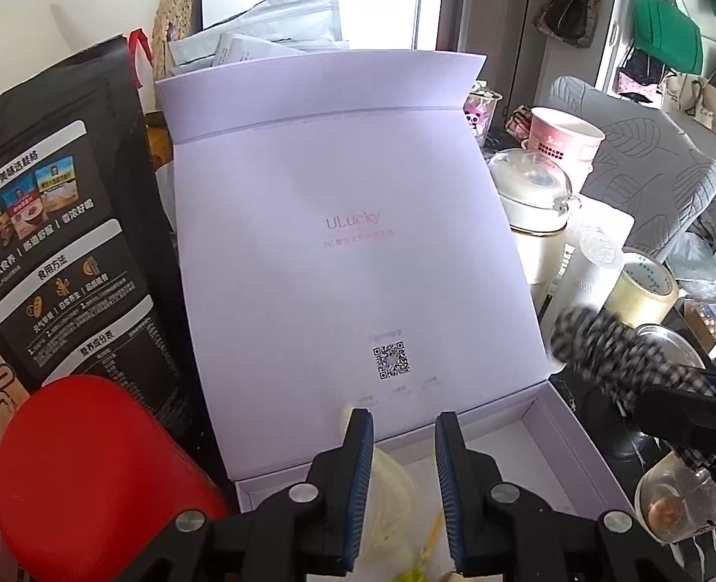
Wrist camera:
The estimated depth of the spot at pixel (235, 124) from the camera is 9 in.
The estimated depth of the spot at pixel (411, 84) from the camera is 10 in.
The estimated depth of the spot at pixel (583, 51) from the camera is 55 in.
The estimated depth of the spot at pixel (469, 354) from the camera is 9 in.
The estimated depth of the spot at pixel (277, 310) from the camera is 8 in.
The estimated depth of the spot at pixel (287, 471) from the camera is 8 in.
